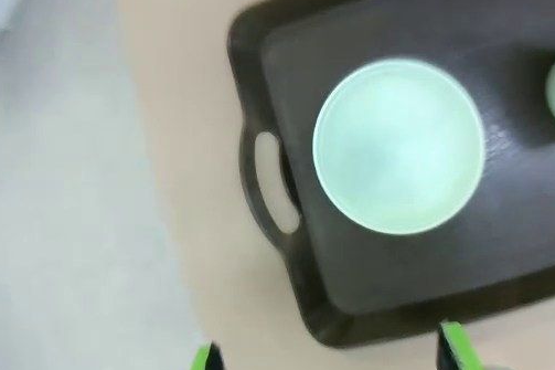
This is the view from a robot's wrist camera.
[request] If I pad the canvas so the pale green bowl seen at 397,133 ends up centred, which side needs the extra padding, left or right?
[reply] right
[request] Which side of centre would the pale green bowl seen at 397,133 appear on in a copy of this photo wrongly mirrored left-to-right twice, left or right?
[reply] right
